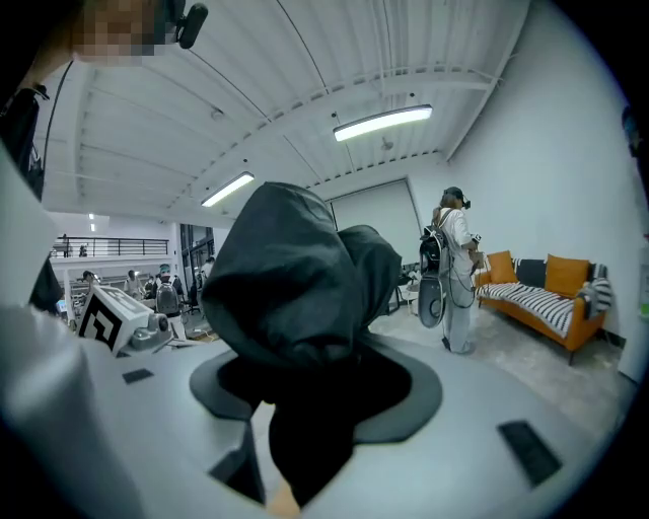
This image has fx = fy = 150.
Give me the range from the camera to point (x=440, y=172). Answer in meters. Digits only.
2.36
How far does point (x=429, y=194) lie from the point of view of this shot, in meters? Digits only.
2.49
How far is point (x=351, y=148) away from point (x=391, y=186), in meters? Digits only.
1.33
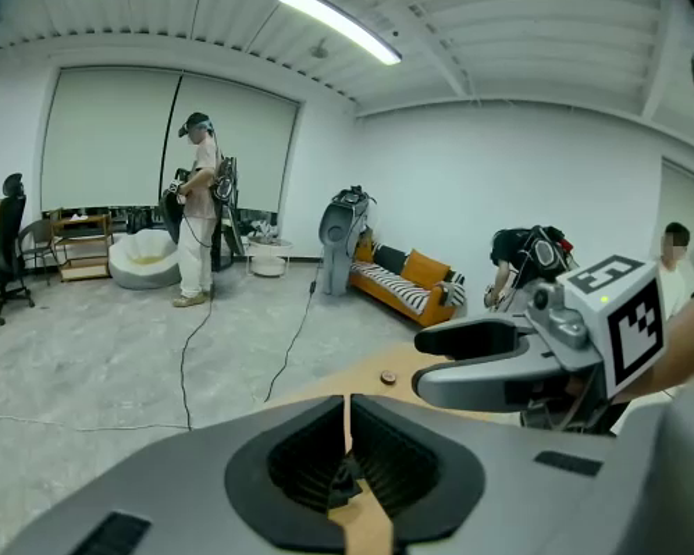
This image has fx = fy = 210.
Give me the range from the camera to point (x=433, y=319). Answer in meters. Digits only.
1.85
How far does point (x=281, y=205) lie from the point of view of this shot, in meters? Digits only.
3.20
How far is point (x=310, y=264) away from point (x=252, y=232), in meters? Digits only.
1.08
